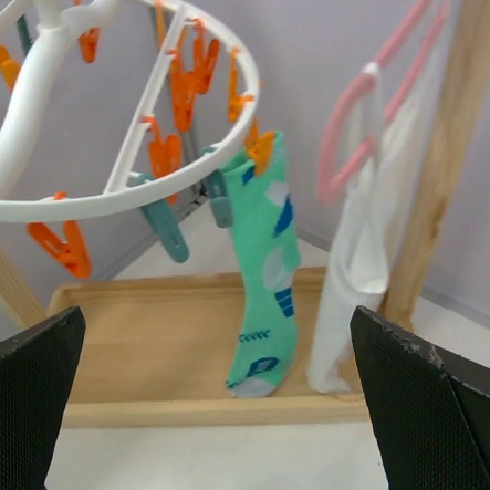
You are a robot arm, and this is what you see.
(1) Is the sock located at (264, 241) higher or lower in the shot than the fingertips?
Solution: Higher
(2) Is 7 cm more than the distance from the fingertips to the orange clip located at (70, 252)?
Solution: No
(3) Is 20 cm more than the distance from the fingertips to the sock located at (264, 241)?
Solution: No
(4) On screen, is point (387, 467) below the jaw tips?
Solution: Yes
